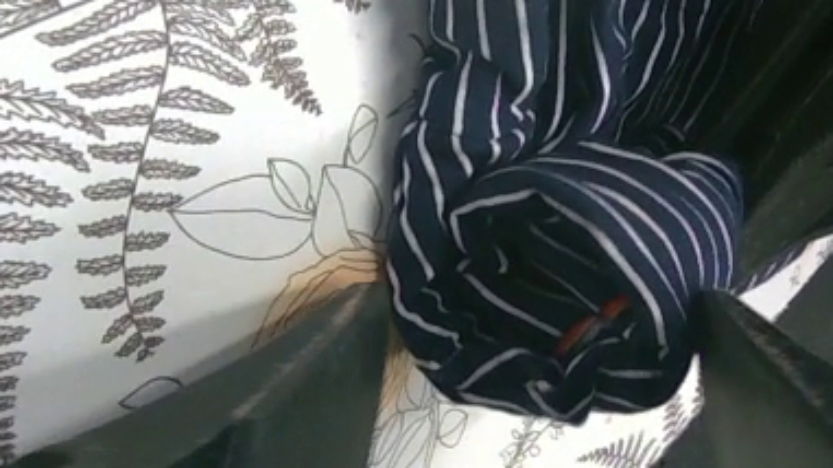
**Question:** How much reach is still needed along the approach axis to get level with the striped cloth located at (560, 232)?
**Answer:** 0.8 centimeters

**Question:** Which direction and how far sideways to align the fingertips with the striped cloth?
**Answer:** right by 0.4 centimeters

